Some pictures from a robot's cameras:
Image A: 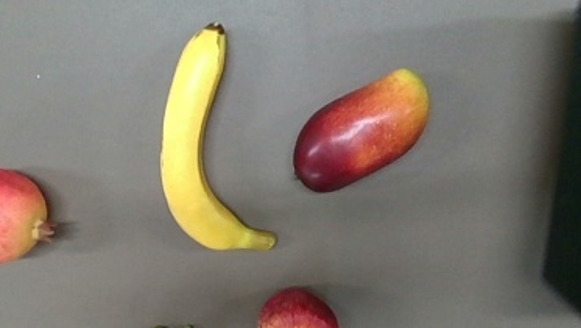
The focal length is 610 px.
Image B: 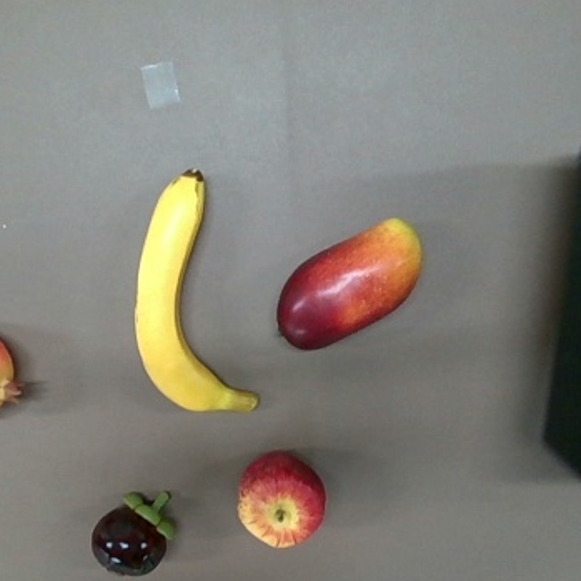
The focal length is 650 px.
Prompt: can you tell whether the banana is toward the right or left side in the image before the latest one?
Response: left

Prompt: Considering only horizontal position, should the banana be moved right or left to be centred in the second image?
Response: right

